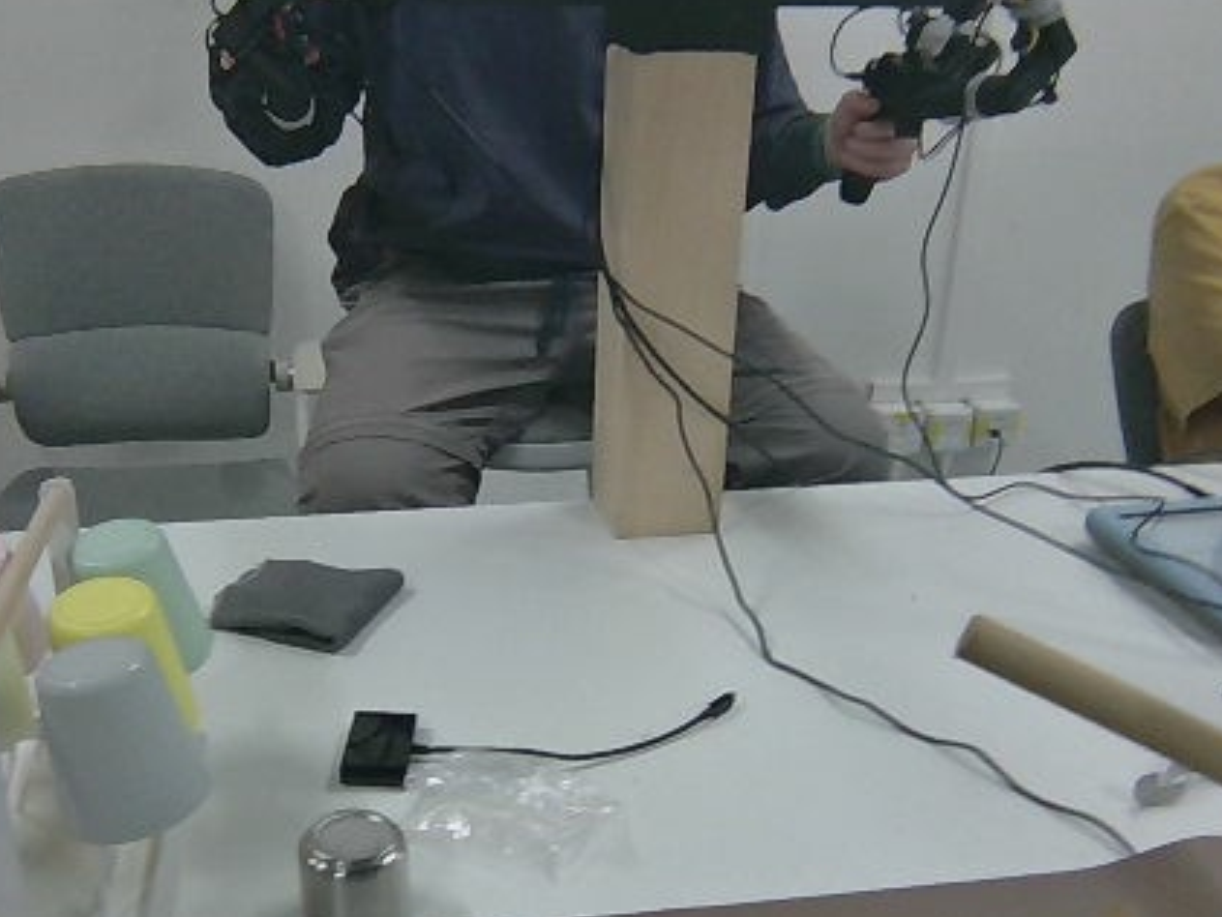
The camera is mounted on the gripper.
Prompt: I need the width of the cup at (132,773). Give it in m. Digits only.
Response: 0.062

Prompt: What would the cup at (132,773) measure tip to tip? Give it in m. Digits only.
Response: 0.094

